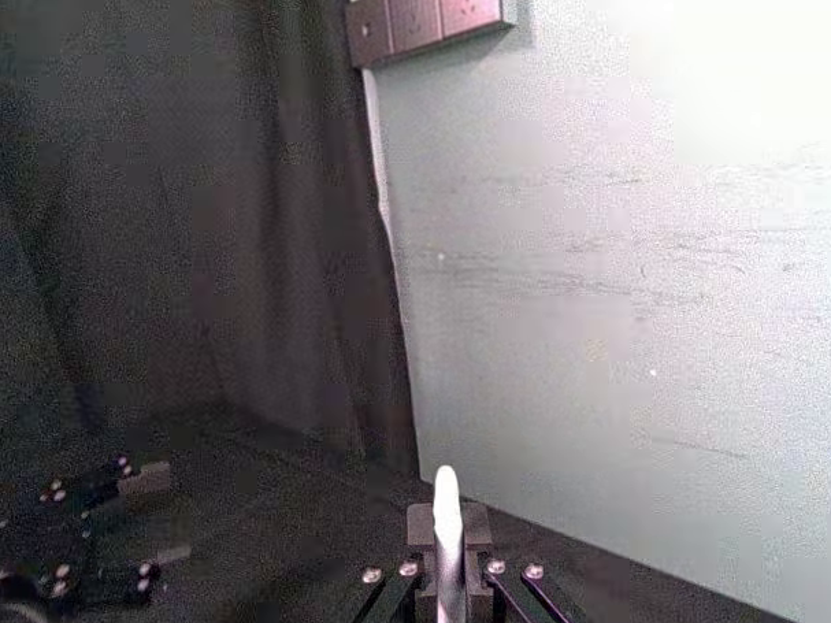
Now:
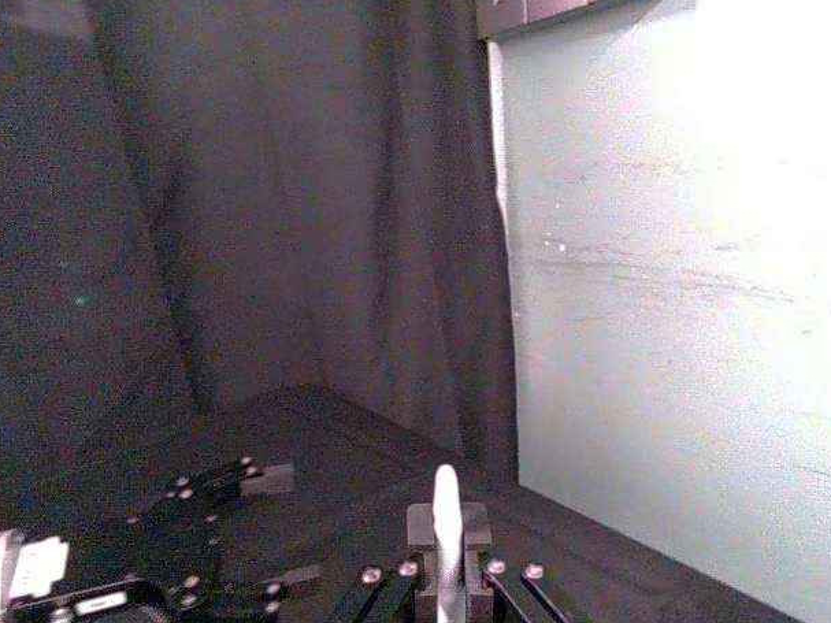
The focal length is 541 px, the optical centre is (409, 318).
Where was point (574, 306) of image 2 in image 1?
[456, 308]
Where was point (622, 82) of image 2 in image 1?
[481, 106]
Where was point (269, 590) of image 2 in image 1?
[139, 571]
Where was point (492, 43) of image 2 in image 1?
[365, 71]
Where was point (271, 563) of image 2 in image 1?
hidden
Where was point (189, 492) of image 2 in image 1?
[62, 493]
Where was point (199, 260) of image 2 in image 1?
[83, 281]
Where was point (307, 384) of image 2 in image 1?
[205, 399]
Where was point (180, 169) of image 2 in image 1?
[58, 190]
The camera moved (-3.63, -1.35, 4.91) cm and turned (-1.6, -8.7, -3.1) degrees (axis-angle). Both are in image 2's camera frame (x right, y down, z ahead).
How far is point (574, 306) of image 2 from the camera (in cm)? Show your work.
In image 1: (456, 308)
Lens distortion: small
Without the rotation = (456, 308) rotated by (1.6, 8.7, 3.1) degrees = (541, 297)
Parallax in x = 541 - 574 = -33 px
Pixels from centre = 541 - 409 = 132 px
Depth = (focal length * move right - pixels from centre * move ahead) / parallax = (541 * (-3.63) - 132 * 4.91) / (-33) = (-1963.83 - 648.12) / (-33) = -2611.95 / (-33) = 79.1 cm
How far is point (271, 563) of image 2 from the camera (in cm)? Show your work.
In image 1: hidden, so can't triangulate
Depth ~ 46.0 cm
